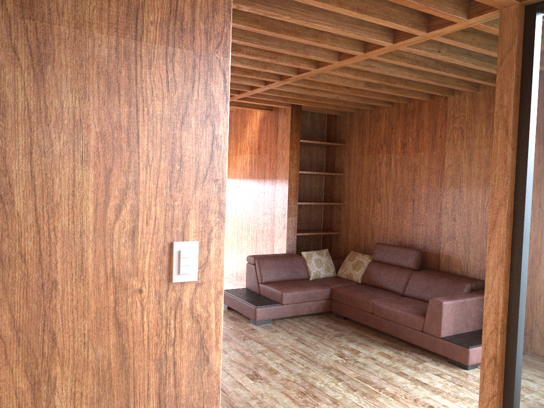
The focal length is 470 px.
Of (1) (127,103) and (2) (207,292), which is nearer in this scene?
(1) (127,103)

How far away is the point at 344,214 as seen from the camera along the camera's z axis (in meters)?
6.05

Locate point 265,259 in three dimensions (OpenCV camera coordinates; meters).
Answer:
(-0.15, 0.58, 5.16)

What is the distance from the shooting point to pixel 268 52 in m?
3.52

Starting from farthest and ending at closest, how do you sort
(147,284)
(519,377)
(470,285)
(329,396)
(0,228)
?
(470,285) → (329,396) → (519,377) → (147,284) → (0,228)

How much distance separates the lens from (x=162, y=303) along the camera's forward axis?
1.44 meters

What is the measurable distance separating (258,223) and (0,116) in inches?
201

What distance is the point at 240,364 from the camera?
3.55 m

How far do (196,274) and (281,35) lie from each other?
77.7 inches

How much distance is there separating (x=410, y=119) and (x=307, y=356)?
9.18ft

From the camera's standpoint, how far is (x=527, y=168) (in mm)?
2342

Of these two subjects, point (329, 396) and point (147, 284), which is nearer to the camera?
point (147, 284)

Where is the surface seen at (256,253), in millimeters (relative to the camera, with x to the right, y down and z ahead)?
(-313, 628, 6301)

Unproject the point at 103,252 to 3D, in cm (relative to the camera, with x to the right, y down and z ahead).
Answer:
(-50, 13, 134)

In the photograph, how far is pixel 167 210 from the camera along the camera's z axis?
1429mm

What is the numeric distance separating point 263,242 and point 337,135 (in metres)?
1.71

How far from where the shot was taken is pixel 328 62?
3542 mm

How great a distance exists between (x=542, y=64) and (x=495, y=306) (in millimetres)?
1229

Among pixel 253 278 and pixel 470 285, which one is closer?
pixel 470 285

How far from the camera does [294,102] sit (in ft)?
17.4

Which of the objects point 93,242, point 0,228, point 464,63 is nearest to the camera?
point 0,228

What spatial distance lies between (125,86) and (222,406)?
7.17 ft

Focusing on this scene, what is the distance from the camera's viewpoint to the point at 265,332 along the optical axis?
4.33 metres
